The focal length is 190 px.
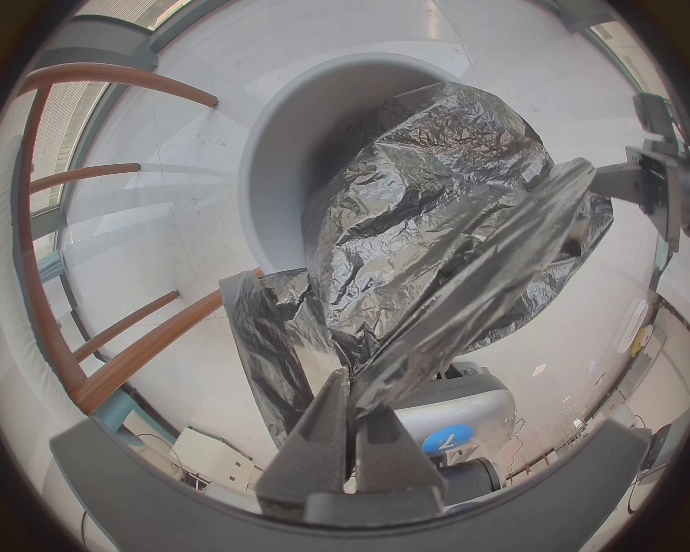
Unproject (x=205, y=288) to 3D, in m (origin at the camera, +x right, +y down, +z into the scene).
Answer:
(-0.403, 0.037, 0.463)

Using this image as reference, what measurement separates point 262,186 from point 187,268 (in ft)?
1.633

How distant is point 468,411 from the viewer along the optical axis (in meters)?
0.253

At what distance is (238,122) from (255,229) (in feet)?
1.186

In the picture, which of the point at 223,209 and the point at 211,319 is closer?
the point at 223,209

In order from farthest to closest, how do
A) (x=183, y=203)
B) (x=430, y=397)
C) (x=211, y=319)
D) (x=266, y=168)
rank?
1. (x=211, y=319)
2. (x=183, y=203)
3. (x=430, y=397)
4. (x=266, y=168)

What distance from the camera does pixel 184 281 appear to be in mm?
459

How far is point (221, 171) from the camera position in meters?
0.337

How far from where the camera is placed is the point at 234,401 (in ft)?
2.414

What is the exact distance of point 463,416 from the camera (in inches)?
9.89

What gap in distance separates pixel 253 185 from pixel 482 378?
0.465 meters

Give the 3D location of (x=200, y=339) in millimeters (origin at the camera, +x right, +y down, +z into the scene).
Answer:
(-523, 229, 555)

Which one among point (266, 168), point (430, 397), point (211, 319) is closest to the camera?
point (266, 168)

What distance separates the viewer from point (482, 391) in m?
0.259

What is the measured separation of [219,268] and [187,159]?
0.292m

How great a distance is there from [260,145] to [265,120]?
0.019 metres

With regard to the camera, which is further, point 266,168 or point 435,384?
point 435,384

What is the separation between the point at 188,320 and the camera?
21.0cm

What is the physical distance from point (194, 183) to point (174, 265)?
26.3 centimetres

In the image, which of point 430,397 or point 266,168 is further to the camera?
point 430,397

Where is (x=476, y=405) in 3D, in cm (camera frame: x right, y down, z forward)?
(23.9, 23.5, 25.4)

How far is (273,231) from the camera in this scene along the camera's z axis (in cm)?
15.7

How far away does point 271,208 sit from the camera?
0.493 feet
